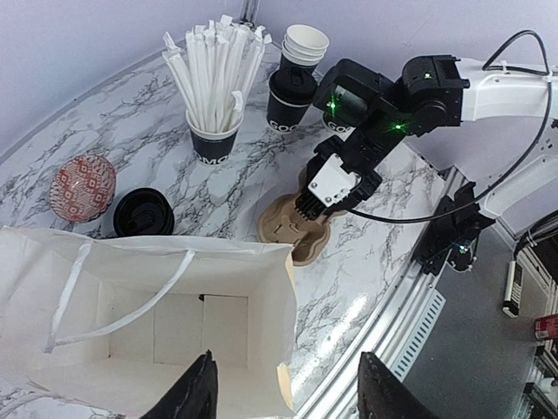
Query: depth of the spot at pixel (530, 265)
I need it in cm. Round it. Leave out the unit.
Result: 61
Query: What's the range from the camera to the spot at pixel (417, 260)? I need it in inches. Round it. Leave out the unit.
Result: 21
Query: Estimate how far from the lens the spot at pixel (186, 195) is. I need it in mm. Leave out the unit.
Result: 471
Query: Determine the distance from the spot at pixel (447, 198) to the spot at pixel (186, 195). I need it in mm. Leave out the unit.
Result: 556
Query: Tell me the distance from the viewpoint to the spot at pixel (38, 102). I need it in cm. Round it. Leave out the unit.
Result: 43
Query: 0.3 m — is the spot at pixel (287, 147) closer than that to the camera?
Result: no
